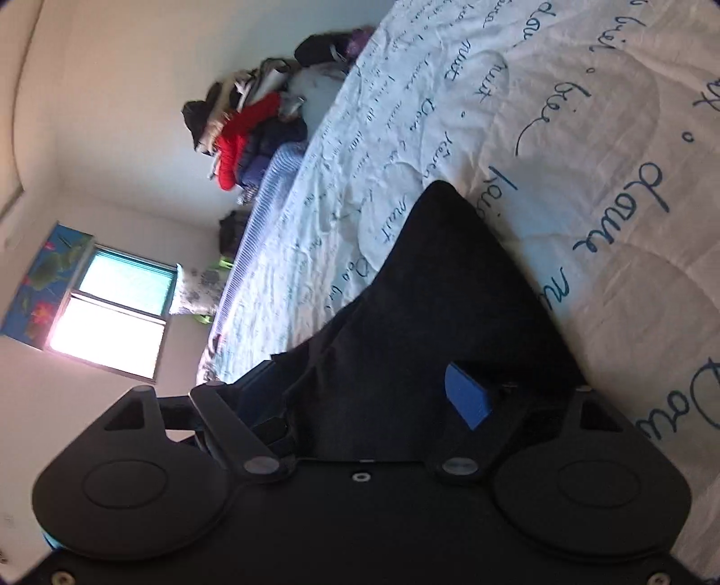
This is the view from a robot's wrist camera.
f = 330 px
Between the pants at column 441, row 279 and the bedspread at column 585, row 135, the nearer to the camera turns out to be the bedspread.
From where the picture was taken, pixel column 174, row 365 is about 90 inches away.
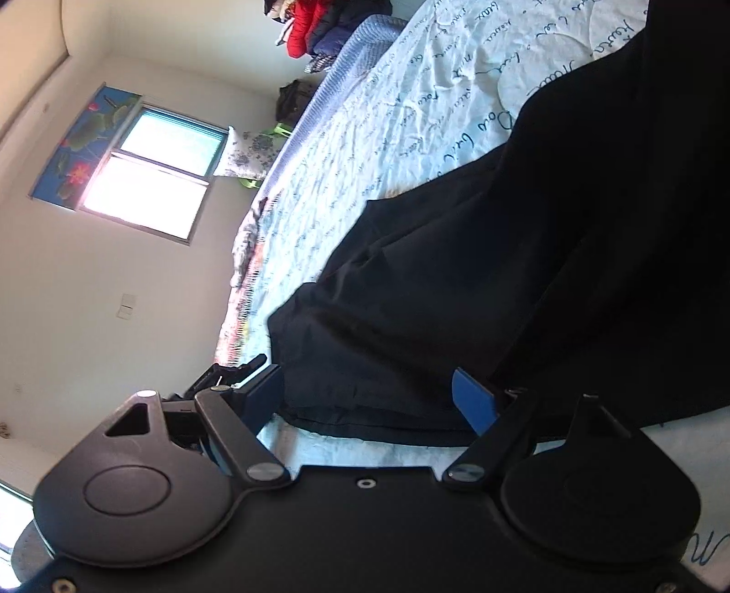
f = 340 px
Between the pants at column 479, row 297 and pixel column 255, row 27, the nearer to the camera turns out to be the pants at column 479, row 297.
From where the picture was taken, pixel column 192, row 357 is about 84 inches away.
